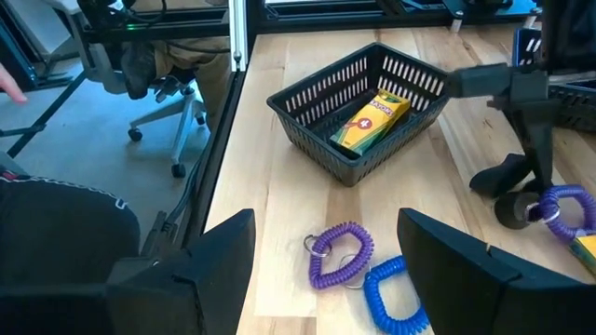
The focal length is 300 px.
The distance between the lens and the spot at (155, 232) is 20.9 cm.
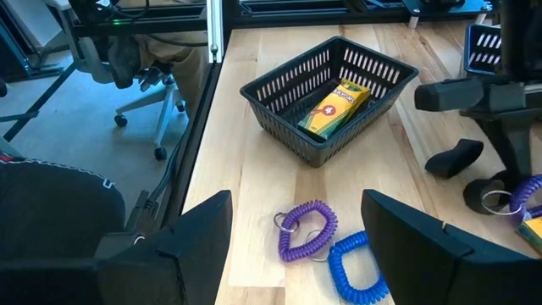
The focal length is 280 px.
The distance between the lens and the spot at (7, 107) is 175.1 cm.
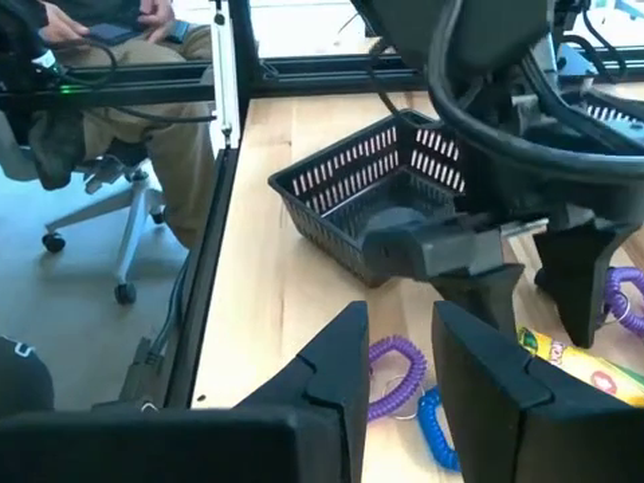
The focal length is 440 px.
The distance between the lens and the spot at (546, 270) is 26.8 cm.
